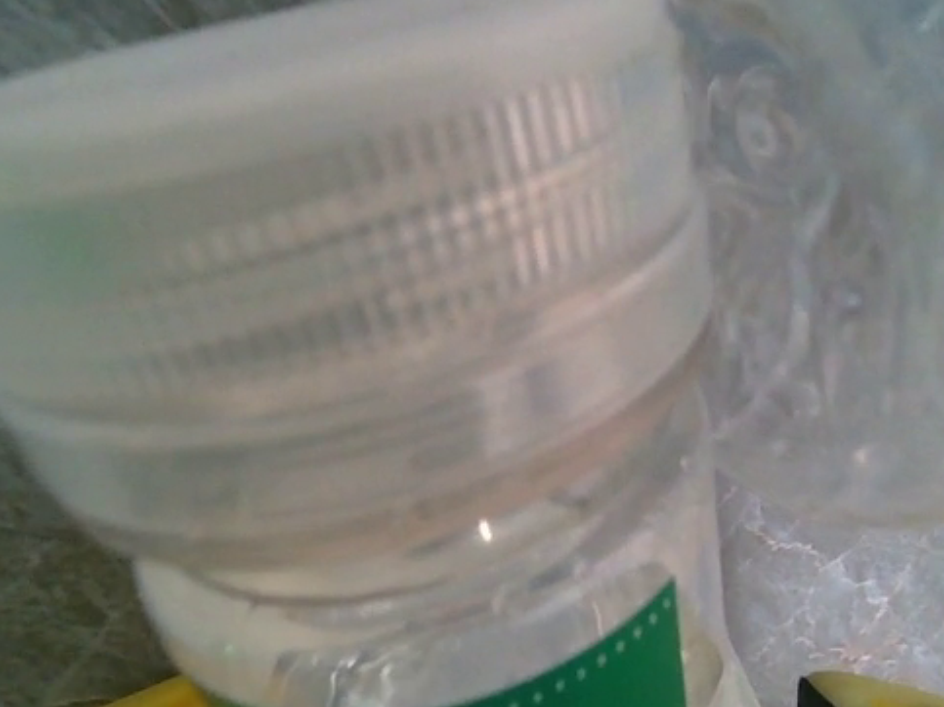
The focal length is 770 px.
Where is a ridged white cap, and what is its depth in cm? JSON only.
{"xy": [288, 272], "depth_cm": 6.7}
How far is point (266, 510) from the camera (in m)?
0.071
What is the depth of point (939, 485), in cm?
16.3
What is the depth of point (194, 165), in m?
0.063
